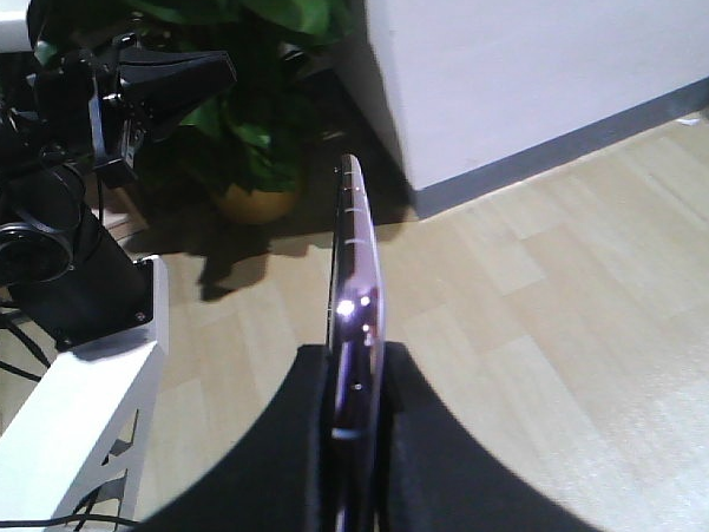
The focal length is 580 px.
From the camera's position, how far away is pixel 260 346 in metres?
1.242

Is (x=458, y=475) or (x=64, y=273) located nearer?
(x=458, y=475)

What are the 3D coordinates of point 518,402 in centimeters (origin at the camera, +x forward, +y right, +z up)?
(121.2, 33.6, -28.0)

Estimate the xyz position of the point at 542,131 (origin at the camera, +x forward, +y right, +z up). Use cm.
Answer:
(149.8, 48.4, 34.8)

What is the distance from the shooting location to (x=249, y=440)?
0.085 metres

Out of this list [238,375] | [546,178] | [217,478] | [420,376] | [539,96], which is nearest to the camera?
[217,478]

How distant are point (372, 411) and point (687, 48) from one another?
170.1 cm

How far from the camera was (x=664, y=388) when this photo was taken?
1.172 m

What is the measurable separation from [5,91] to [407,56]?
0.966m

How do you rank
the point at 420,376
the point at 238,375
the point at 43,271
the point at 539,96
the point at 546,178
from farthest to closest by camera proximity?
the point at 546,178, the point at 539,96, the point at 238,375, the point at 43,271, the point at 420,376

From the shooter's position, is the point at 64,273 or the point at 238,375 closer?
the point at 64,273

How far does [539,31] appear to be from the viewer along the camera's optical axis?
1.280 meters

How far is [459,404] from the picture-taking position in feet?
4.052

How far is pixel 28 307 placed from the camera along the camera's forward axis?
46.4cm

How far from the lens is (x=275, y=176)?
1287 mm

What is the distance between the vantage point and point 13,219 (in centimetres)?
41.0

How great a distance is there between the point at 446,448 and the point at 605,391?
1237mm

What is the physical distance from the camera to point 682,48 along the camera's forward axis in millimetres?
1456

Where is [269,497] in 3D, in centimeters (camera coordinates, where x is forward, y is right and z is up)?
(6.6, -0.9, -2.6)

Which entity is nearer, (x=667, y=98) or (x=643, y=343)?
(x=643, y=343)

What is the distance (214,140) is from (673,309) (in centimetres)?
105.9

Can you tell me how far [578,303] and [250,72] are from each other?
34.63 inches

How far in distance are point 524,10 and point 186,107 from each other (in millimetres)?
1039
